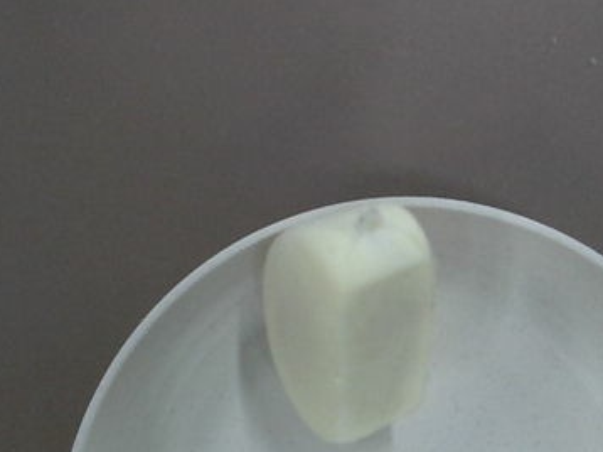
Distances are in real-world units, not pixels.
Q: Measure the straight-line distance from the spot at pixel (304, 144) to the spot at pixel (415, 449).
A: about 106 millimeters
Q: Quick check: how far is the spot at pixel (309, 63) from the spot at pixel (396, 39)?
A: about 32 millimeters
Q: Roughly how far is the spot at pixel (218, 127) from the spot at pixel (202, 402) in the actual scene?
A: about 92 millimeters
Q: Find the depth of the spot at pixel (309, 63).
A: about 269 millimeters
Q: Is the spot at pixel (202, 402) more distant from the camera than 140 millimeters?
A: yes
Q: Let me know the depth of the spot at pixel (304, 144).
A: about 267 millimeters
Q: Tell me how far into the scene the spot at pixel (593, 432) sits, measured from the camera.
A: about 251 millimeters
